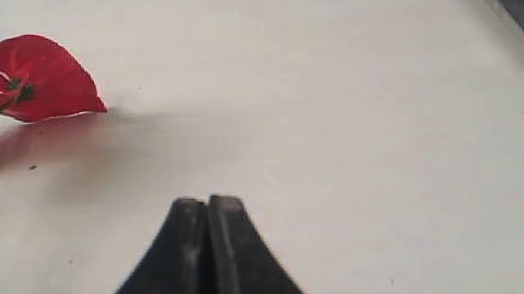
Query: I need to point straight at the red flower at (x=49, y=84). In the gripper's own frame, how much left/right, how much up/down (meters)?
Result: Left 0.107 m; down 0.074 m.
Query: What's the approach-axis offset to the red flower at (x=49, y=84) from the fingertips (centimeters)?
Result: 28.5 cm.
